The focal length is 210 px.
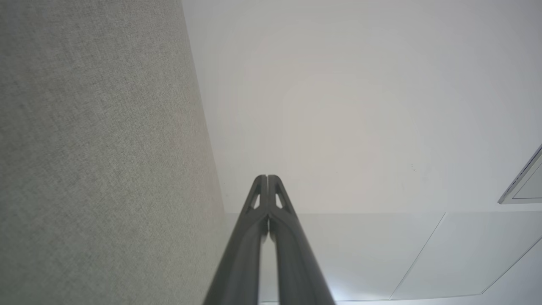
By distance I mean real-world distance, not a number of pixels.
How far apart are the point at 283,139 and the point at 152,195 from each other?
19.30 inches

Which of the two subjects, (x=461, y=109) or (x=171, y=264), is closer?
(x=171, y=264)

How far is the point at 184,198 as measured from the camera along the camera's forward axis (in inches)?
11.32

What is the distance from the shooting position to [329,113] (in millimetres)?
614

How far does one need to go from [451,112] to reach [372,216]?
18.42 inches

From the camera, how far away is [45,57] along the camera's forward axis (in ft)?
0.371

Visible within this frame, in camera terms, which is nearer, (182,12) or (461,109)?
(182,12)

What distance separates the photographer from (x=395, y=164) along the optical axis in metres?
0.694

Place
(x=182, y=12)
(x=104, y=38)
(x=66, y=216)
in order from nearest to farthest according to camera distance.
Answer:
(x=66, y=216) < (x=104, y=38) < (x=182, y=12)

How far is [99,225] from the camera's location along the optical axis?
5.92 inches

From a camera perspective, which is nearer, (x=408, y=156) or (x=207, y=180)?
(x=207, y=180)

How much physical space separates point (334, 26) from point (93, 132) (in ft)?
1.780

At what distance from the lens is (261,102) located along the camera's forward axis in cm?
60.2

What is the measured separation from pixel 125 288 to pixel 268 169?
1.868 ft

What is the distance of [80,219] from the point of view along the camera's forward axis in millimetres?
135

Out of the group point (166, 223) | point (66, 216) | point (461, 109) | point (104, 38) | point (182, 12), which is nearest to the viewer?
point (66, 216)

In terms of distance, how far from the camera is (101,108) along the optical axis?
152 mm

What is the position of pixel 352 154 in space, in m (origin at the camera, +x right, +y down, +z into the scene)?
(0.267, -0.022, 0.686)

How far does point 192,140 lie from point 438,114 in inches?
26.66

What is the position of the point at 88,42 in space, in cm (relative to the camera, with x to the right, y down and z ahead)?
(-13.1, -8.5, 14.1)

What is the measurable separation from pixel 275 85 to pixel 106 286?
540 mm

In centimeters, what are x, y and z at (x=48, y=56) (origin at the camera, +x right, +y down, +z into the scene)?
(-13.2, -6.2, 11.5)

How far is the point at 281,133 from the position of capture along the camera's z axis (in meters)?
0.653
